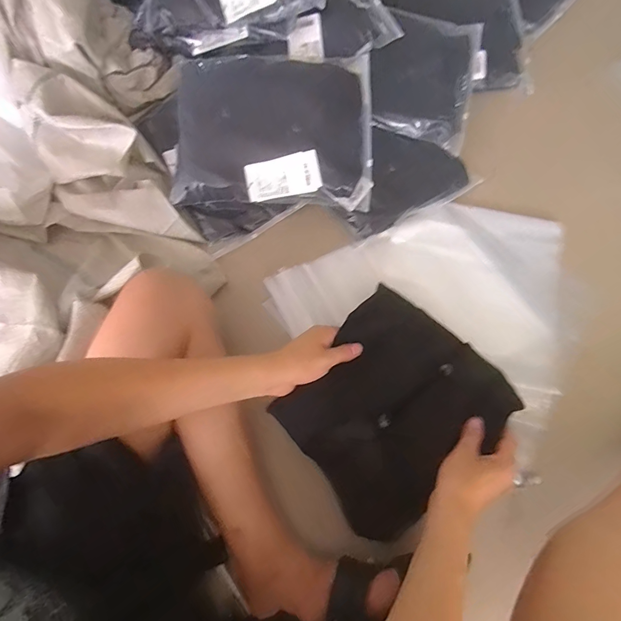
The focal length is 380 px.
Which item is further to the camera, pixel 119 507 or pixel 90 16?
pixel 90 16

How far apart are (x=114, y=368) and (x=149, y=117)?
0.61m

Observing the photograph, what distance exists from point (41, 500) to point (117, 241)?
0.46 m

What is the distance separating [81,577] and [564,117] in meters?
1.15

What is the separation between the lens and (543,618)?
406 millimetres

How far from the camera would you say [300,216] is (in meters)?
0.73

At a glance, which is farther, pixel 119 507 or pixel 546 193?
pixel 546 193

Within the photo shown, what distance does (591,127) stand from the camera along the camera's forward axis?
82.4 centimetres

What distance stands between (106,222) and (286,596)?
2.191 feet

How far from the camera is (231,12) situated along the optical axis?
2.364 ft

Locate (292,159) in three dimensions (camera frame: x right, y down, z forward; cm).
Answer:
(-3.1, -26.4, 66.7)

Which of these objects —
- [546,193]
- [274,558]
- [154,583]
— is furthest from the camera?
[546,193]

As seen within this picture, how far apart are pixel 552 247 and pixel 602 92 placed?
423 mm

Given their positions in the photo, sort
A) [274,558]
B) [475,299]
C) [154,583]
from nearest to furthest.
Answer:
[154,583]
[274,558]
[475,299]

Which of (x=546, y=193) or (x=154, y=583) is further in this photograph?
(x=546, y=193)

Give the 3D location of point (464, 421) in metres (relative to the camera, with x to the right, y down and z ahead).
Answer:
(0.213, 0.153, 0.525)

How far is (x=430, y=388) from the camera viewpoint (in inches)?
21.41

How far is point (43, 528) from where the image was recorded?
0.42 m

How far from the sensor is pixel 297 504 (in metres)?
0.51

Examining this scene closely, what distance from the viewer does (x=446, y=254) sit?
0.70 metres

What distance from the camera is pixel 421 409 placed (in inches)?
20.98

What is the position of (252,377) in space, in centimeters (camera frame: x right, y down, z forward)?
(-7.2, 8.2, 47.0)

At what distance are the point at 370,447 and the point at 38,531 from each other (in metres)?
0.40
